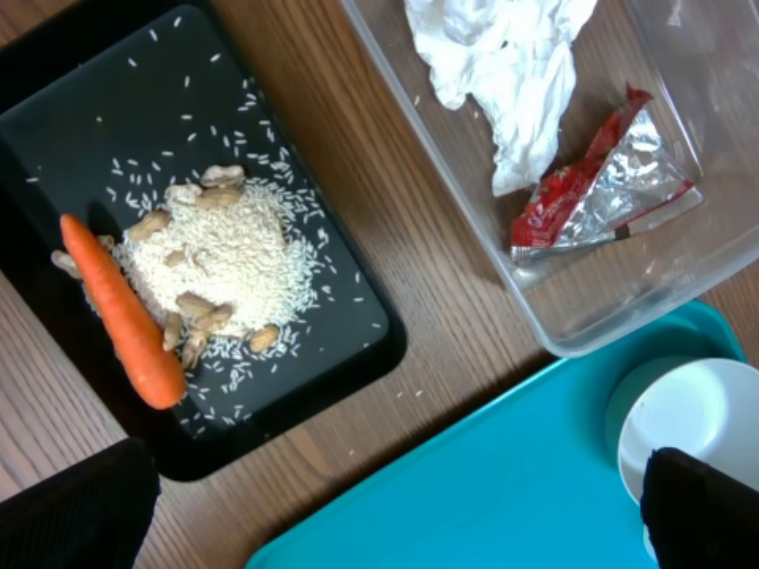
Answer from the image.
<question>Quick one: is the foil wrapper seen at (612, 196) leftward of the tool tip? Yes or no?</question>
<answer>no</answer>
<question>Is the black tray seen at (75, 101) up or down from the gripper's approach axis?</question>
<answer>In the gripper frame, the vertical direction toward the black tray seen at (75, 101) is up.</answer>
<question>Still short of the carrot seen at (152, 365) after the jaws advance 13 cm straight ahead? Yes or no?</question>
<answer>yes</answer>
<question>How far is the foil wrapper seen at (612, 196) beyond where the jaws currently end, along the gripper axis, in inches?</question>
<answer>Roughly 9.2 in.</answer>
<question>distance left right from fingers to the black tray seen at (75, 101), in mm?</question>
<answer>202 mm to the left, approximately.</answer>
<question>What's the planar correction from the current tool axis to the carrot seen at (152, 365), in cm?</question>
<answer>To center the carrot seen at (152, 365) on the tool axis, the gripper moves 15.8 cm to the left and 11.6 cm down.</answer>
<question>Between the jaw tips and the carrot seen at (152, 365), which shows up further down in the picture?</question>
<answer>The jaw tips are further down in the picture.</answer>
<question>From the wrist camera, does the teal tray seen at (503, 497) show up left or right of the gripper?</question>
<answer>The teal tray seen at (503, 497)? right.</answer>
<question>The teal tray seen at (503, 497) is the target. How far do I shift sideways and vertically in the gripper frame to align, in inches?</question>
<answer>To center the teal tray seen at (503, 497) on the tool axis, the gripper moves 3.1 in to the right and 9.6 in down.</answer>
